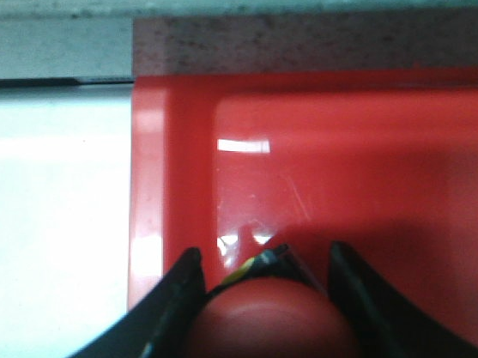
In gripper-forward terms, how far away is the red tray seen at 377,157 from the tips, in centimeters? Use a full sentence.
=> Along the gripper's pointing direction, the red tray seen at 377,157 lies ahead of the fingertips by 5.7 centimeters.
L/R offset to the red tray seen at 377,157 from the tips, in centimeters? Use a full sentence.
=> Measured left/right from the fingertips, the red tray seen at 377,157 sits 4.3 centimeters right.
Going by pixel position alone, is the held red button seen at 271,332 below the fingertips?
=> Yes.
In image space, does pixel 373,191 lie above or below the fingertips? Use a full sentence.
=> In the picture, pixel 373,191 is above the fingertips.
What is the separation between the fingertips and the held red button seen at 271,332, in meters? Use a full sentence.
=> The Euclidean distance from the gripper fingertips to the held red button seen at 271,332 is 0.033 meters.
